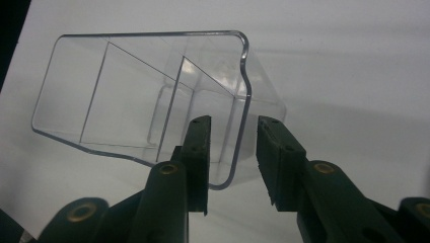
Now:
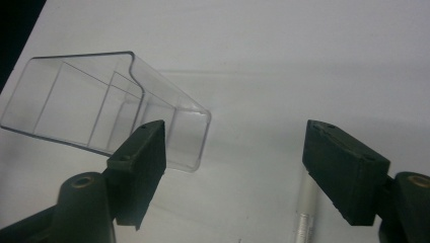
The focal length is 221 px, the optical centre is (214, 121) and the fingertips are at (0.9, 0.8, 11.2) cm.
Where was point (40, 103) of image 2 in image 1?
[84, 103]
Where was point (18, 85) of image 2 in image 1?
[49, 74]
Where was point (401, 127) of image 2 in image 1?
out of view
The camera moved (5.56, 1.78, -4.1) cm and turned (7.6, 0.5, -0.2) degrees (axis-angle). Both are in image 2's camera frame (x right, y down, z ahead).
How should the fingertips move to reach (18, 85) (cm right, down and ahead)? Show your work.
Same point in image 1: (49, 74)
Lens distortion: small
Corrected for the turn = (49, 74) rotated by (-7.6, -0.5, 0.2) degrees = (49, 103)
Shift in x = 49 − 18 = 31 px
Pixels from centre = 49 − 214 = -165 px
Depth = (focal length × move right − pixels from centre × move ahead) ÷ shift = (221 × 5.56 − (-165) × (-4.1)) ÷ 31 = (1228.76 − 676.5) ÷ 31 = 552.26 ÷ 31 = 17.8 cm
Right of the camera = (x − centre x) × depth ÷ focal length = (18 − 214) × 17.8 ÷ 221 = -15.8 cm
Down from the camera = (y − centre y) × depth ÷ focal length = (85 − 121) × 17.8 ÷ 221 = -2.9 cm
From the fingertips = (right, down, depth) − fingertips = (-15.8, -2.9, 17.8) − (0.9, 0.8, 11.2) = (-16.7, -3.7, 6.6) cm
Between the fingers? no
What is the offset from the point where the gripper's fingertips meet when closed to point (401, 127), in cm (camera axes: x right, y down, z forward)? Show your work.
Same point in image 1: out of view, so can't triangulate
Depth by eye ≈ 14.4 cm
Right of the camera = (x − centre x) × depth ÷ focal length = (401 − 214) × 14.4 ÷ 221 = 12.2 cm
Down from the camera = (y − centre y) × depth ÷ focal length = (127 − 121) × 14.4 ÷ 221 = 0.4 cm
From the fingertips = (right, down, depth) − fingertips = (12.2, 0.4, 14.4) − (0.9, 0.8, 11.2) = (11.3, -0.4, 3.2) cm
Between the fingers? no
